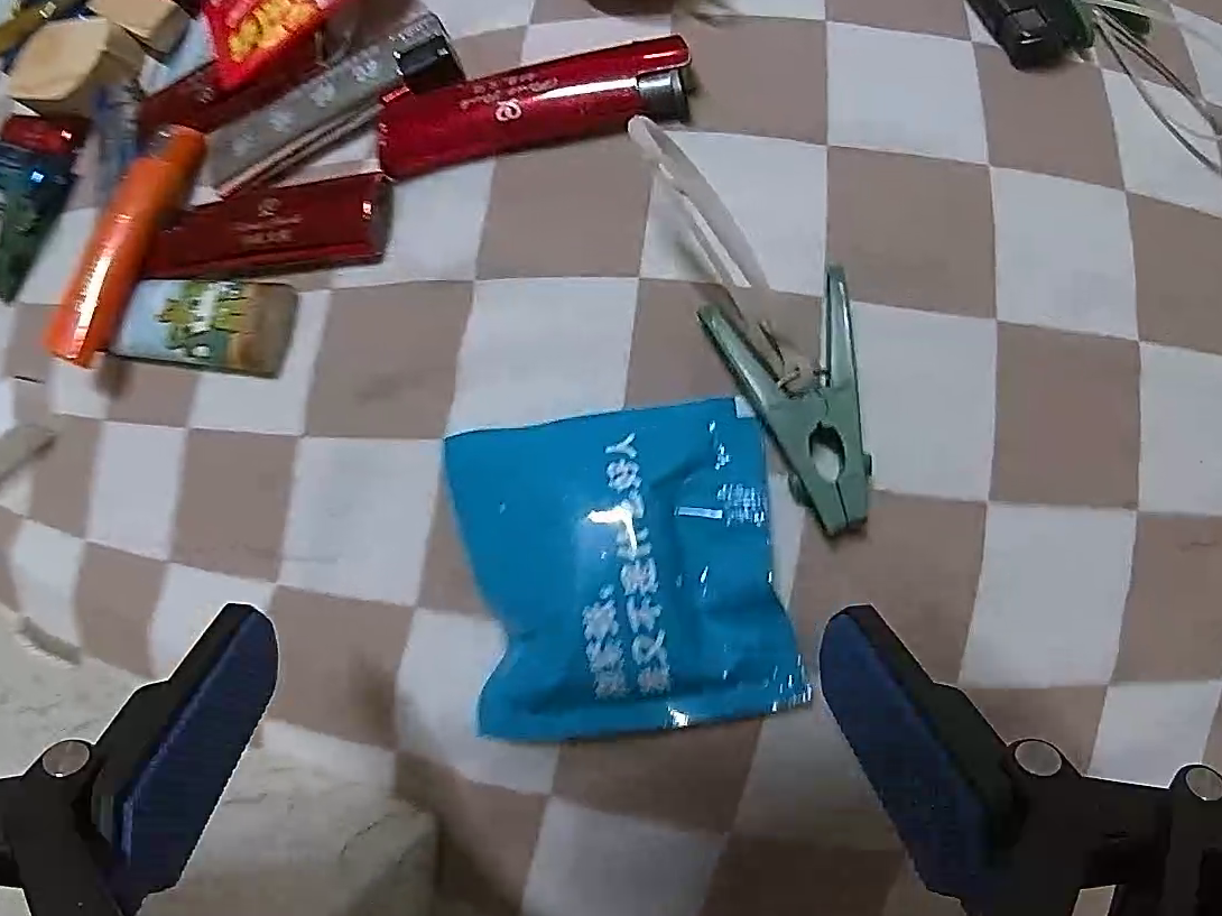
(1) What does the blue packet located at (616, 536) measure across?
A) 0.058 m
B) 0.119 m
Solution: A
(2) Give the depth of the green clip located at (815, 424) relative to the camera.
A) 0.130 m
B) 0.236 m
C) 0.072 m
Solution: A
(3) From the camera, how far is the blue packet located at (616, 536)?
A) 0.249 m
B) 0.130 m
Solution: B
